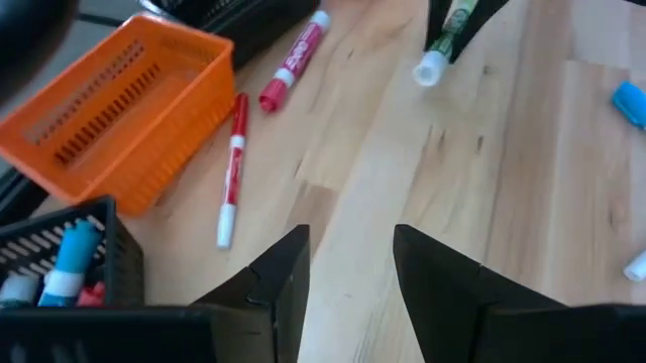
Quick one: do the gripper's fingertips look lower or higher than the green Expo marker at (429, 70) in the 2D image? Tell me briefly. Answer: The gripper's fingertips are lower in the 2D image.
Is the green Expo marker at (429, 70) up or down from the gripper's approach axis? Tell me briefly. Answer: It's up.
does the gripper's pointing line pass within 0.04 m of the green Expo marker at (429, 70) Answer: nope
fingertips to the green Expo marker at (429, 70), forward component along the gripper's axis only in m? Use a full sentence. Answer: The forward offset of the green Expo marker at (429, 70) from the gripper's fingertips along the gripper's pointing direction is 0.144 m.
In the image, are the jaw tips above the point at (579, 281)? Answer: Yep.
